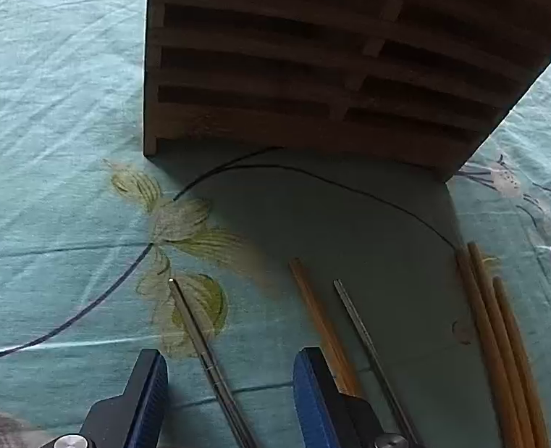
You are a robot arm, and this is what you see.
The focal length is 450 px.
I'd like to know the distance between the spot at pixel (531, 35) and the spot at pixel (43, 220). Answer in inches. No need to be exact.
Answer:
8
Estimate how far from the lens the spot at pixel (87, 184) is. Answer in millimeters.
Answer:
157
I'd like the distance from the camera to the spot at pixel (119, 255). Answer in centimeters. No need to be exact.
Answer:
15
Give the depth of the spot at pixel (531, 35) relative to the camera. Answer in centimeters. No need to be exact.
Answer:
14
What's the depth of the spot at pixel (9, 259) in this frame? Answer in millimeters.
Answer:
134
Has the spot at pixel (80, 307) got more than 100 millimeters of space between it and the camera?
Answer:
yes
